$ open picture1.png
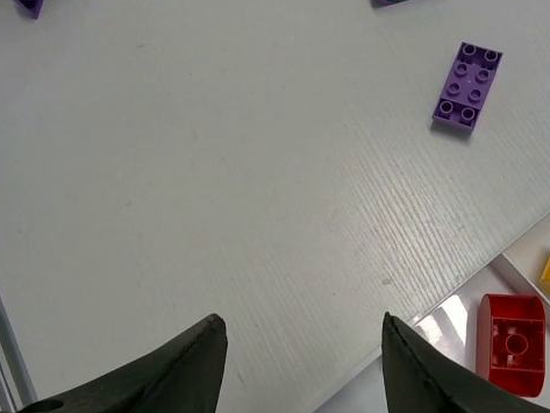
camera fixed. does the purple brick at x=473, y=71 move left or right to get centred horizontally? left
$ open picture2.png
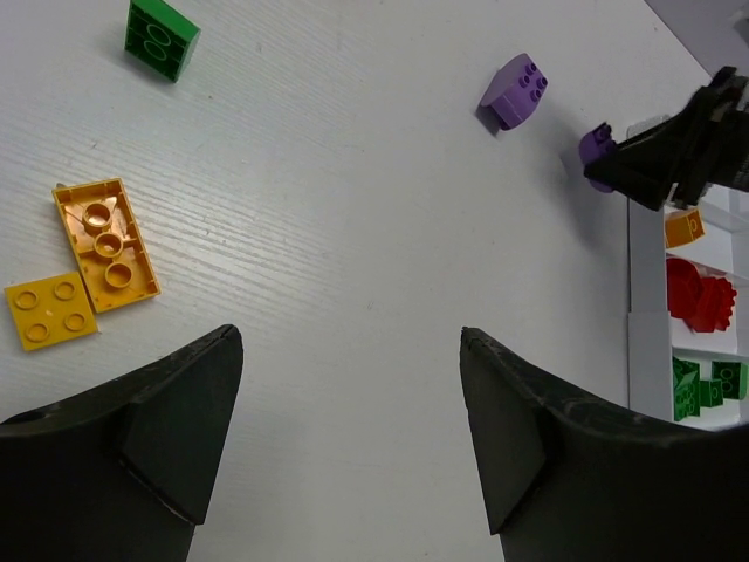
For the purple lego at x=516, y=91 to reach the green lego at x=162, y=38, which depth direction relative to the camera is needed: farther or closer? closer
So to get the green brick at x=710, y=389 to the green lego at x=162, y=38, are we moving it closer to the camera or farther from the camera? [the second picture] closer
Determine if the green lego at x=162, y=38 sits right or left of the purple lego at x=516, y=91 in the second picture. left
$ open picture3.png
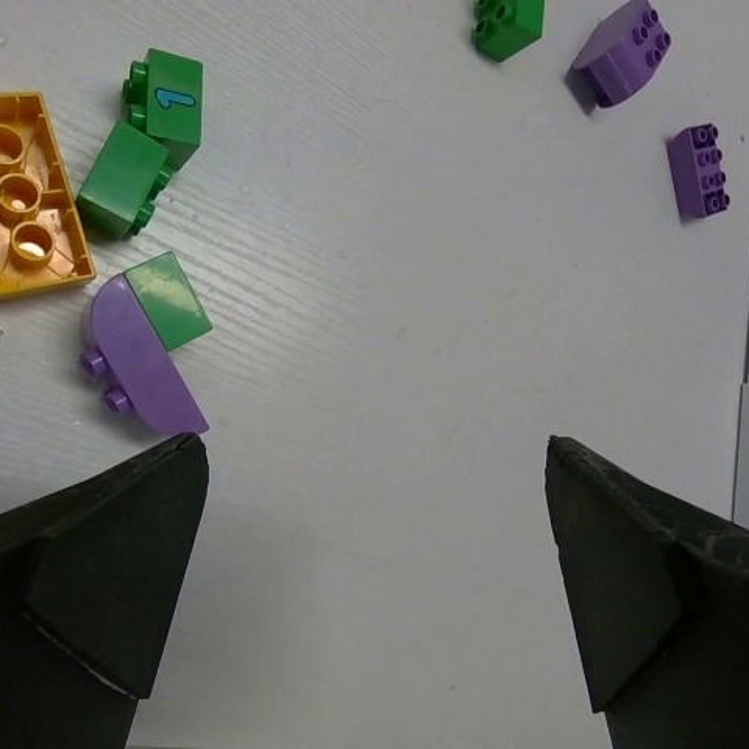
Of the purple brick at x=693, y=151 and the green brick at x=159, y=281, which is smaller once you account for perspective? green brick
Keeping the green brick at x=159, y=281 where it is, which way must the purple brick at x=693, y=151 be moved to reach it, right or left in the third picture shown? left
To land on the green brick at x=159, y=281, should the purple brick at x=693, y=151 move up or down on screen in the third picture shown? down
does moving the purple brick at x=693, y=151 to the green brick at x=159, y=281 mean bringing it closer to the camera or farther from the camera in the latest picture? closer
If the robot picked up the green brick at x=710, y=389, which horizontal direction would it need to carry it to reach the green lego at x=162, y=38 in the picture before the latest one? left
